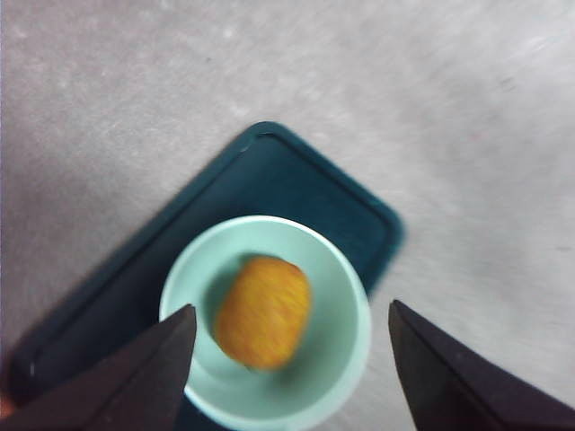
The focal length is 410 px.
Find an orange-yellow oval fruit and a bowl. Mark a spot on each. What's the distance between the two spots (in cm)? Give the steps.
Orange-yellow oval fruit: pixel (262, 314), depth ≈ 25.4 cm
Bowl: pixel (336, 345), depth ≈ 26.6 cm
Difference in the image plane ≈ 5.2 cm
Depth difference = 26.6 - 25.4 = 1.2 cm
Total distance = √(difference in the image plane² + depth difference²) = √(5.2² + 1.2²) = 5.3 cm
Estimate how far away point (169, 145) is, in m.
0.34
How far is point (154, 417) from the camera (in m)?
0.10
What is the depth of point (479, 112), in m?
0.43
